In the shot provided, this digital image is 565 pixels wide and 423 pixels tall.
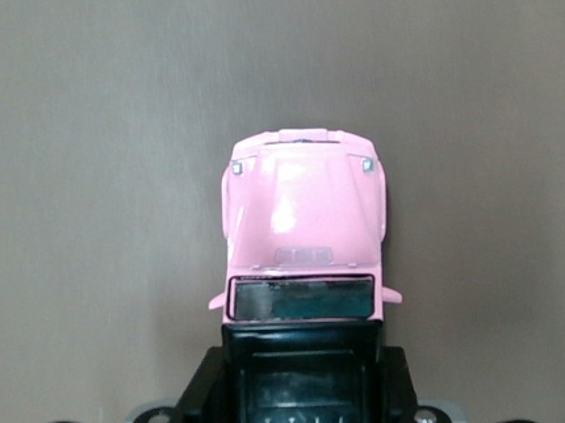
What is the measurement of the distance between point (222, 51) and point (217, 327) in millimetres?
101

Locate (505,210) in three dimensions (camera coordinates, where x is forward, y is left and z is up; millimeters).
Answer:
(188, -86, 0)

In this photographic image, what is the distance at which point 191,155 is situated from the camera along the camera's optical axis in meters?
0.19

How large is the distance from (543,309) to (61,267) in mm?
181

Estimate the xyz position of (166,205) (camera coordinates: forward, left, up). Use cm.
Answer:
(19.1, 4.2, 0.2)

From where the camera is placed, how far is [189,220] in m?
0.19

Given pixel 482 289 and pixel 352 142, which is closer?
pixel 352 142

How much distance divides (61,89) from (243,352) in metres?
0.12

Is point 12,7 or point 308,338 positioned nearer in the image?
point 308,338

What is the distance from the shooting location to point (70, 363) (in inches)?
7.69

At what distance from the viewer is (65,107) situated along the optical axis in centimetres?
19.0

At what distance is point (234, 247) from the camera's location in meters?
0.15

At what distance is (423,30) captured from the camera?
0.606 ft

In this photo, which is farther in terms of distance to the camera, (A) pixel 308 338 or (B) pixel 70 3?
(B) pixel 70 3

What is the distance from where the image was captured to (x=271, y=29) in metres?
0.19

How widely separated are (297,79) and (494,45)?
0.08 meters

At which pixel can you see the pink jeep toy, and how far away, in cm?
[302,234], 14.7 cm

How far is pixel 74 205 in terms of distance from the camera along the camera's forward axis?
192 millimetres
